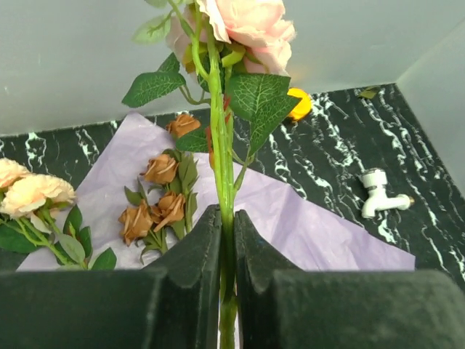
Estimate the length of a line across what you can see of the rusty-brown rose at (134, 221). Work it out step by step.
Actual size ≈ 4.0 cm
Edges: (127, 207), (142, 237)
Size in the image = √((142 - 127)² + (237 - 207)²) = 34 px
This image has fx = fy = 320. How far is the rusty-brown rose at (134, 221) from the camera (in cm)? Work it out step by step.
Depth = focal length × actual size / size in the image = 320 × 4.0 / 34 = 37.6 cm
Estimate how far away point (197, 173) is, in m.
0.465
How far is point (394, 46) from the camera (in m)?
0.580
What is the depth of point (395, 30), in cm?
53.3
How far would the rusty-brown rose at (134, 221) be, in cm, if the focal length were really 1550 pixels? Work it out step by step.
Depth = focal length × actual size / size in the image = 1550 × 4.0 / 34 = 182.4 cm
